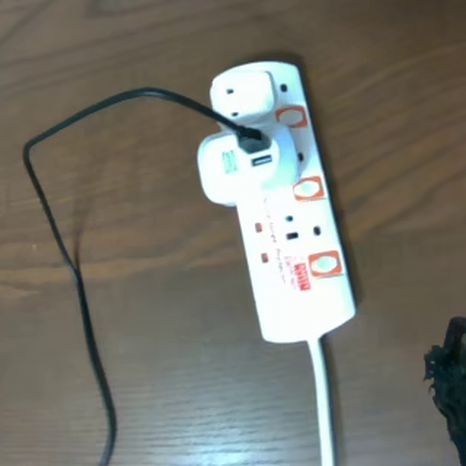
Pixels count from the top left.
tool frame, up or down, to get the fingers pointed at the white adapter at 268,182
down
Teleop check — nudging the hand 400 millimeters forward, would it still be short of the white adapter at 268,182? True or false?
false
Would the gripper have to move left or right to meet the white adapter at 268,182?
right
